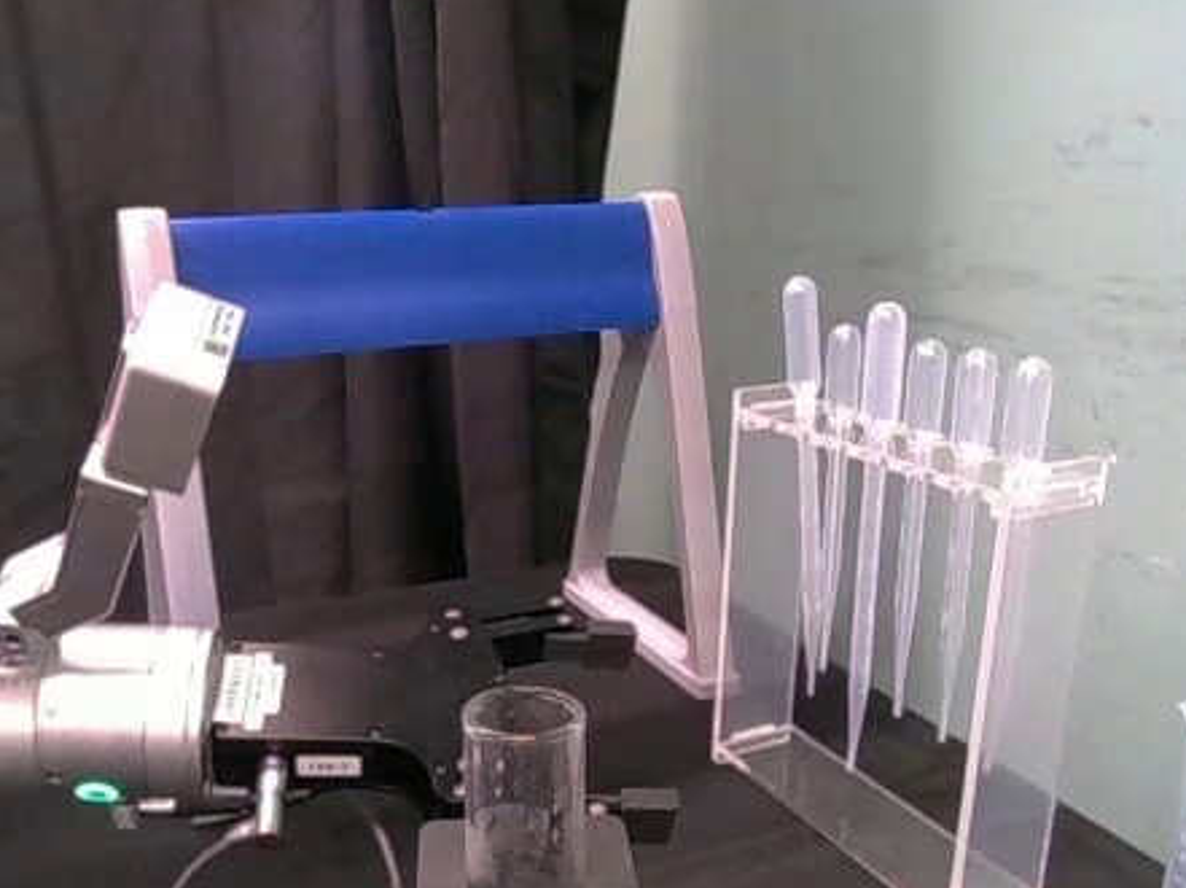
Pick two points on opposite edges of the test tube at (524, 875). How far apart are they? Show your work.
Actual size ≈ 1.6 cm
Edge pixels: (468, 876), (581, 875)
Size in the image = √((581 - 468)² + (876 - 875)²) = 113 px
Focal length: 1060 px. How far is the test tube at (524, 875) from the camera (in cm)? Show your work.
Distance = focal length × actual size / size in the image = 1060 × 1.6 / 113 = 15.0 cm
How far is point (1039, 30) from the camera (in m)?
0.77
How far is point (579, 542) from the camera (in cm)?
73.5
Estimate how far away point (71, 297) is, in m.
1.11
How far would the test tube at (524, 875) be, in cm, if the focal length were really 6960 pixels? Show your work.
Distance = focal length × actual size / size in the image = 6960 × 1.6 / 113 = 98.5 cm
